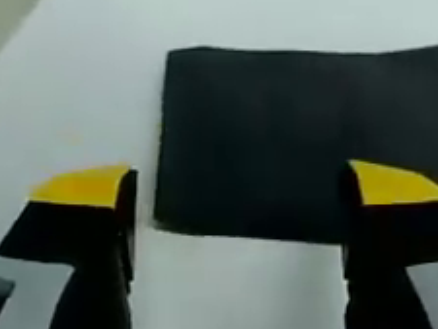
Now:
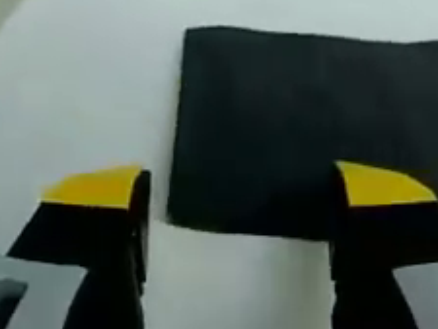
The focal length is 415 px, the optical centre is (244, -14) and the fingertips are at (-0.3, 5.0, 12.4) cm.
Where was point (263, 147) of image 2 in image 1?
[247, 157]
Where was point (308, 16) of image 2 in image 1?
[289, 31]
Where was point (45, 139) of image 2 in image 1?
[40, 159]
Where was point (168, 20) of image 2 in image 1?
[152, 41]
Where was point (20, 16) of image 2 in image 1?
[15, 43]
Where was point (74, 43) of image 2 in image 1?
[66, 68]
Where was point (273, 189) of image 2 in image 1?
[257, 196]
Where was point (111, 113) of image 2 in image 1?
[102, 132]
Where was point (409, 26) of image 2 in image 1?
[388, 35]
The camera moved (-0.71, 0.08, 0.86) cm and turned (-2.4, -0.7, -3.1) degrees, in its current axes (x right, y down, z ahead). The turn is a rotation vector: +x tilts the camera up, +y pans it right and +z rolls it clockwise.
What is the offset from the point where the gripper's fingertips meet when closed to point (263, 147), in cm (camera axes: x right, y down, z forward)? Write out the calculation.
Same point in image 1: (247, 157)
Lens distortion: too large to triangulate
Depth by eye ≈ 14.3 cm
Right of the camera ≈ 0.7 cm
Down from the camera ≈ 5.9 cm
Offset = (right, down, depth) - fingertips = (0.7, 5.9, 14.3) - (-0.3, 5.0, 12.4) = (1.0, 0.9, 1.9) cm
Would closing now pinch that exact spot? no
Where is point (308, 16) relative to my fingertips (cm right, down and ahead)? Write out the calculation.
Same point in image 1: (289, 31)
Lens distortion: small
Without the rotation = (289, 31) rotated by (2.4, 0.7, 3.1) degrees = (292, 16)
Disparity in x = 292 - 308 = -16 px
Pixels from centre = 292 - 244 = 48 px
Depth = (focal length * move right - pixels from centre * move ahead) / disparity = (415 * (-0.71) - 48 * 0.86) / (-16) = (-294.65 - 41.28) / (-16) = -335.93 / (-16) = 21.0 cm
Right of the camera = (x - centre x) * depth / focal length = (308 - 244) * 21.0 / 415 = 3.2 cm
Down from the camera = (y - centre y) * depth / focal length = (16 - (-14)) * 21.0 / 415 = 1.5 cm
Offset = (right, down, depth) - fingertips = (3.2, 1.5, 21.0) - (-0.3, 5.0, 12.4) = (3.5, -3.5, 8.6) cm
Would closing now pinch that exact spot? no
